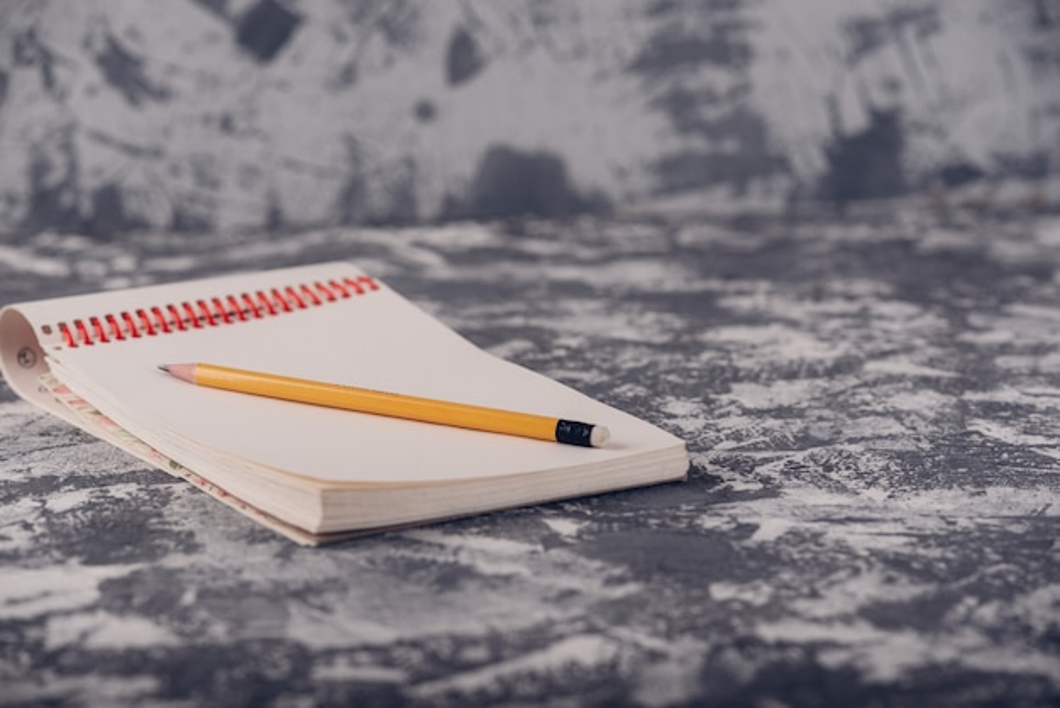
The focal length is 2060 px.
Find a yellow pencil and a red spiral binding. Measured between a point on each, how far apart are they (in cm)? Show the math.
Yellow pencil: pixel (390, 405), depth ≈ 71.4 cm
Red spiral binding: pixel (210, 310), depth ≈ 81.3 cm
Difference in the image plane ≈ 8.5 cm
Depth difference = 81.3 - 71.4 = 9.9 cm
Straight-line distance = √(difference in the image plane² + depth difference²) = √(8.5² + 9.9²) = 13.0 cm
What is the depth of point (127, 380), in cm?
74.6
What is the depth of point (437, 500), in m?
0.66
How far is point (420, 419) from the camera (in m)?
0.71
